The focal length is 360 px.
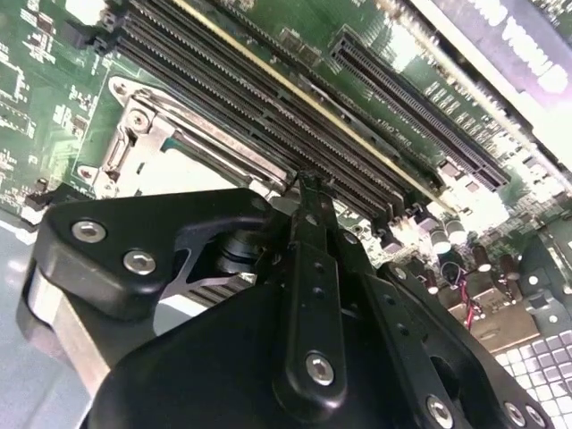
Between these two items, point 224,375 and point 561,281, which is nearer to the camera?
point 224,375

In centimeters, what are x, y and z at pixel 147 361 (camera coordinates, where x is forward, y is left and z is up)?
(5.7, 2.2, -2.4)

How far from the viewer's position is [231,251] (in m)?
0.107

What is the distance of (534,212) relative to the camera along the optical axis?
0.161 m

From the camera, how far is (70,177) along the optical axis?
181 mm

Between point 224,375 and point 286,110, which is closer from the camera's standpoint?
point 224,375

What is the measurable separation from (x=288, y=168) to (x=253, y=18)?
6.2cm

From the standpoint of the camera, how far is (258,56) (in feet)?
0.423

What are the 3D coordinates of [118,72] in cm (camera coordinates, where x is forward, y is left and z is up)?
(14.1, 6.7, 5.6)

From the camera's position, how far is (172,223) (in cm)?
8.4

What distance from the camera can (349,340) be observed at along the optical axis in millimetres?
82

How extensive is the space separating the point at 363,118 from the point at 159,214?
92 mm

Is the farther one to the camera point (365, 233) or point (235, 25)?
point (365, 233)

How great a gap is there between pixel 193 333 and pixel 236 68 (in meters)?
0.101

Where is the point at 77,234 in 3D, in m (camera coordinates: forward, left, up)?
(0.068, 0.040, -0.004)

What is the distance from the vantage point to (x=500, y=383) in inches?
3.28

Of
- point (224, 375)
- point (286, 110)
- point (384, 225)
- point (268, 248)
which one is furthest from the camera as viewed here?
point (384, 225)

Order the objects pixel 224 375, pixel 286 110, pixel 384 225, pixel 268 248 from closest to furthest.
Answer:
1. pixel 224 375
2. pixel 268 248
3. pixel 286 110
4. pixel 384 225

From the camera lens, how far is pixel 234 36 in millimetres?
125

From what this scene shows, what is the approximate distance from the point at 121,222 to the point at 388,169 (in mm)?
111

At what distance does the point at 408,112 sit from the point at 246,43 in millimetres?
63

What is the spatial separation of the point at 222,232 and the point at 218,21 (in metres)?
0.075

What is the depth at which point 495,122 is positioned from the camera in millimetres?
136
